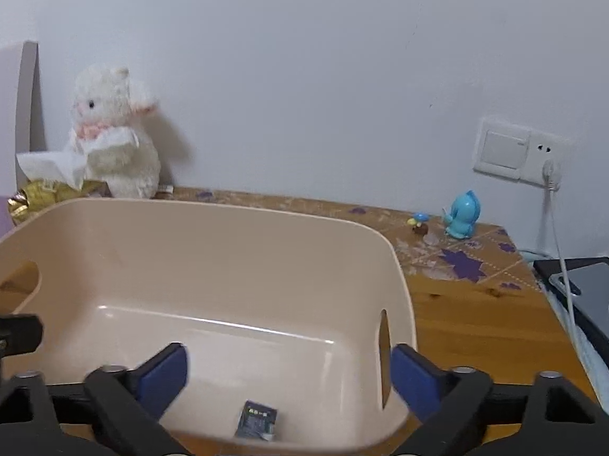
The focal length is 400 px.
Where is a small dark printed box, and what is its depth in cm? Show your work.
Position in the image: (256, 420)
Edges: (239, 417), (275, 426)
Apparent span = √((275 − 239)² + (426 − 417)²) = 37 px
Real span ≈ 2.3 cm
Depth = focal length × real span ÷ apparent span = 400 × 2.3 ÷ 37 = 24.9 cm
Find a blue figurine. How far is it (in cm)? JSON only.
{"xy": [461, 216], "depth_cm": 51.4}
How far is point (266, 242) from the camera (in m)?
0.30
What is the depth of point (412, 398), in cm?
11.1
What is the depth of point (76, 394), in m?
0.08
